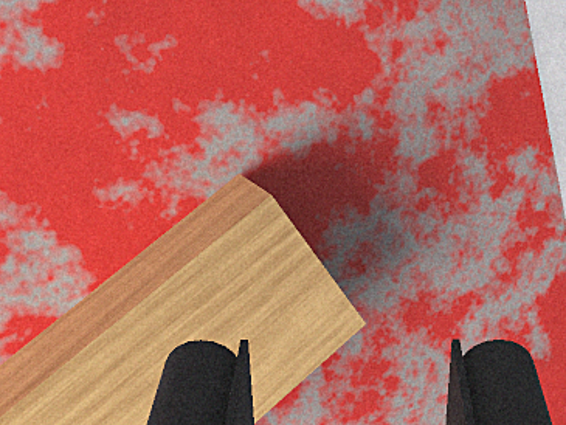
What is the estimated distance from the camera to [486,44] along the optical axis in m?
0.279

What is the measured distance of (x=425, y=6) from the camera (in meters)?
0.267

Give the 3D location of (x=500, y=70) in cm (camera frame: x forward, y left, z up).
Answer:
(28.4, -7.6, 5.0)

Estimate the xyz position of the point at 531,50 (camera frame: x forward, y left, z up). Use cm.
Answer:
(28.7, -8.9, 5.8)

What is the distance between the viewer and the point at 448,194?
289 millimetres

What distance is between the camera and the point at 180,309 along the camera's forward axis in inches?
9.12

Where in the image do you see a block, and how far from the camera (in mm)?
(160, 306), 229 mm

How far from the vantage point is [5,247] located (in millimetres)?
238

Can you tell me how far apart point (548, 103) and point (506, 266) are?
63 mm

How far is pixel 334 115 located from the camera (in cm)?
26.5

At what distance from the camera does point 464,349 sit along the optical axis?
31.0cm

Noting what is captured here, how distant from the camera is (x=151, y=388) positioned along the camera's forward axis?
0.235 m
